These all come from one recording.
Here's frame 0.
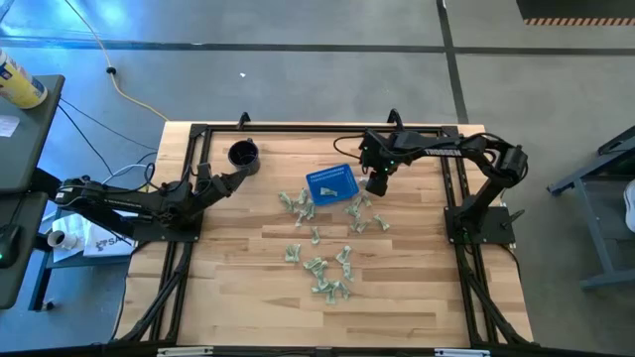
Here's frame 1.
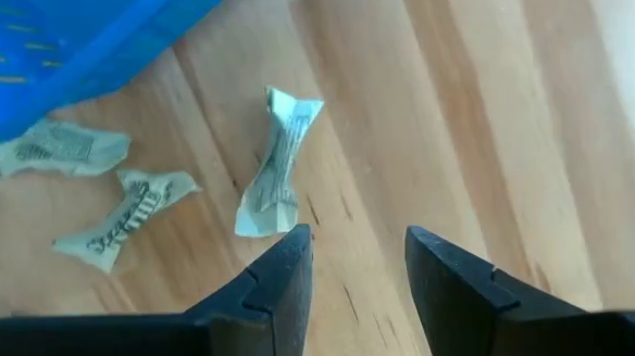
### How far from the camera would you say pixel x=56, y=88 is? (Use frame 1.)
82 millimetres

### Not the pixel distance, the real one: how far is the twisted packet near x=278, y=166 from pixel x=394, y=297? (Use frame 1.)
77 millimetres

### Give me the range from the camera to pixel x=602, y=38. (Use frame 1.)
141 millimetres

